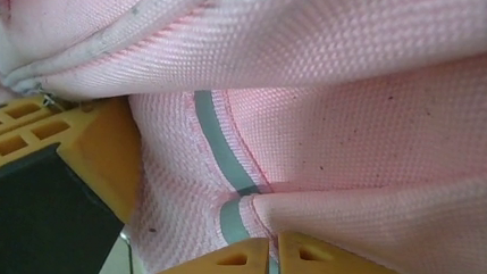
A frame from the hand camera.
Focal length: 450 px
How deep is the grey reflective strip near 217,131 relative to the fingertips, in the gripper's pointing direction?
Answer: 0.6 inches.
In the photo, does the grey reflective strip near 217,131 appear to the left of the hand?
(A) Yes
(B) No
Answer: A
